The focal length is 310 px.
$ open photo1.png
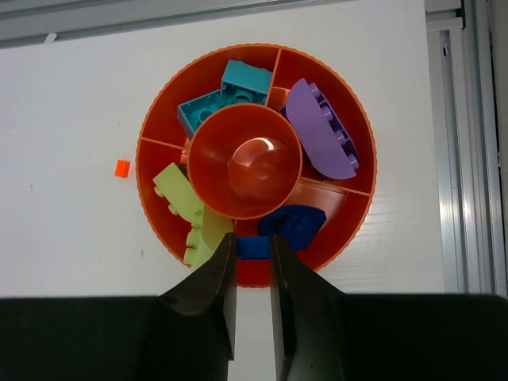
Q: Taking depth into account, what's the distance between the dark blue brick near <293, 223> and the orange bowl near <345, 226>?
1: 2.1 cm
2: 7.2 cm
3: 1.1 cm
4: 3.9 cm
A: 4: 3.9 cm
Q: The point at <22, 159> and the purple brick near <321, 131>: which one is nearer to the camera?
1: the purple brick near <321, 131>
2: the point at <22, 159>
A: 1: the purple brick near <321, 131>
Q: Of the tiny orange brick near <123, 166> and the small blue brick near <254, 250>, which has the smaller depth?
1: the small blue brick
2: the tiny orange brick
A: 1: the small blue brick
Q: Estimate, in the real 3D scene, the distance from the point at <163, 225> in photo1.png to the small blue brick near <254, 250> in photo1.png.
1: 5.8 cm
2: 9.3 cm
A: 2: 9.3 cm
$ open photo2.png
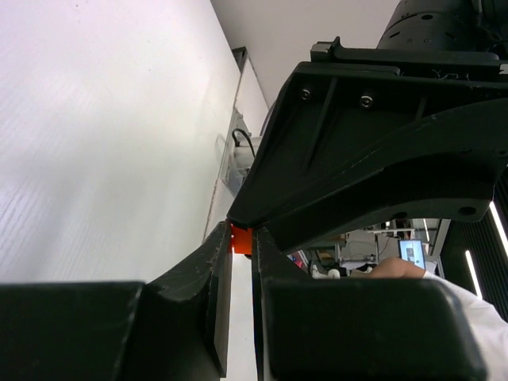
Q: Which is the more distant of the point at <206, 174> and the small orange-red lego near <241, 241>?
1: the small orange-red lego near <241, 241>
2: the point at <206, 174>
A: 2: the point at <206, 174>
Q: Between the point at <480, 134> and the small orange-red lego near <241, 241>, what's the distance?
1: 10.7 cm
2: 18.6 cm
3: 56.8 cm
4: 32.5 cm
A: 1: 10.7 cm
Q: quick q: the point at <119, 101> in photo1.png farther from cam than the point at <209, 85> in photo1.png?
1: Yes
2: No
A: 1: Yes
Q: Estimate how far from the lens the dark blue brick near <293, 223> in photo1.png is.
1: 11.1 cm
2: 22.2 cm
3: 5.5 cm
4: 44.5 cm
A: 2: 22.2 cm
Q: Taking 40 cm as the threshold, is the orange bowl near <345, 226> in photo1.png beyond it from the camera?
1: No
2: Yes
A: 1: No
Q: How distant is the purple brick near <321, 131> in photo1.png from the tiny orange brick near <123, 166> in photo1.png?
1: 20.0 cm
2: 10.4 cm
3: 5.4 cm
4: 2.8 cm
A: 1: 20.0 cm
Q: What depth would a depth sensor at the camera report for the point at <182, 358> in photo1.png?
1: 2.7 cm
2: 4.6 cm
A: 2: 4.6 cm
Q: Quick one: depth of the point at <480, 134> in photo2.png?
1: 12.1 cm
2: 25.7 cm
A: 1: 12.1 cm
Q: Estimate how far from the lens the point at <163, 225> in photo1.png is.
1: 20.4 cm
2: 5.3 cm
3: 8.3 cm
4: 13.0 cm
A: 1: 20.4 cm
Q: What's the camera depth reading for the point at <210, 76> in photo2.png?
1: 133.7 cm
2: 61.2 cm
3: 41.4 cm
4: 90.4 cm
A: 2: 61.2 cm
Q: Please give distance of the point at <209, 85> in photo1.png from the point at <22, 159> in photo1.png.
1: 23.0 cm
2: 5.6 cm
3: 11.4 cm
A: 1: 23.0 cm
